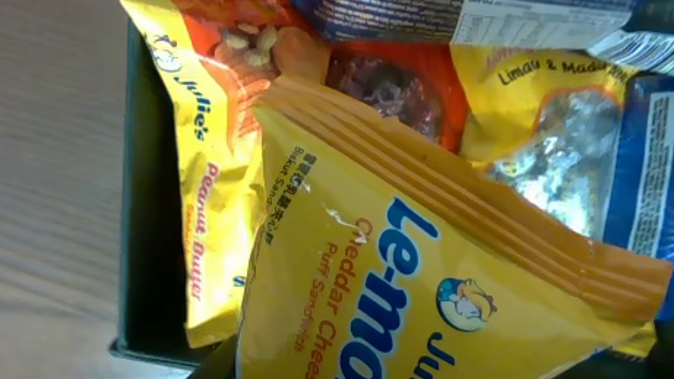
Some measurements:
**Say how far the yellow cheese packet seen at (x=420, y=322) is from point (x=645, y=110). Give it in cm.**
13 centimetres

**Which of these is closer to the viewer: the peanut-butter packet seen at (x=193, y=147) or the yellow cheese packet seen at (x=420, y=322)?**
the yellow cheese packet

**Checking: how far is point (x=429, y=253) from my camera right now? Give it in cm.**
6 centimetres

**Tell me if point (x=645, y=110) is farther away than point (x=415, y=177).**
yes

